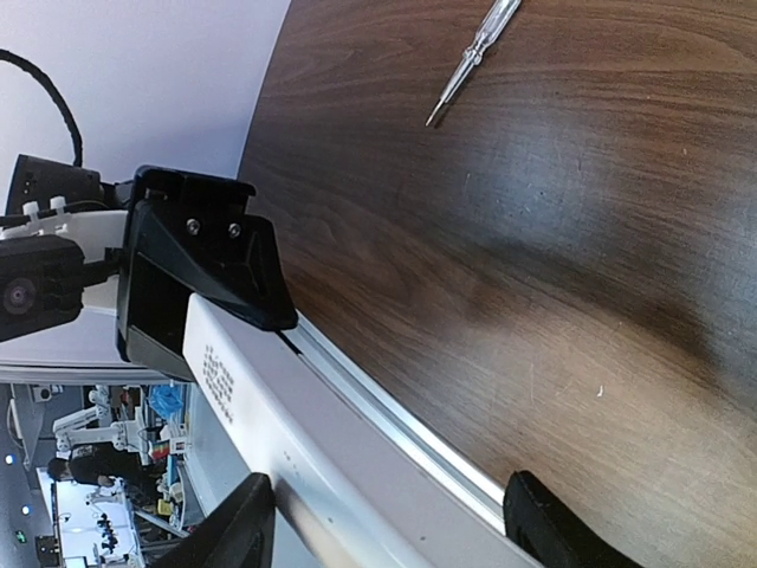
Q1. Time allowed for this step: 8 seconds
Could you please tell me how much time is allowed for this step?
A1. The time allowed for this step is 8 seconds.

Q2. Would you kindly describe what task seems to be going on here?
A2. Two black grippers seem to be handling the same object together, perhaps passing it from one to the other.

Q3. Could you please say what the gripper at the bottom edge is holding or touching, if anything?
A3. A long white object

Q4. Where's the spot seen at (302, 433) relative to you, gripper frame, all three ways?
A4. Left 0.8 inches, up 0.8 inches and forward 0.1 inches.

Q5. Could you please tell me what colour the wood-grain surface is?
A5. The wood-grain surface is brown.

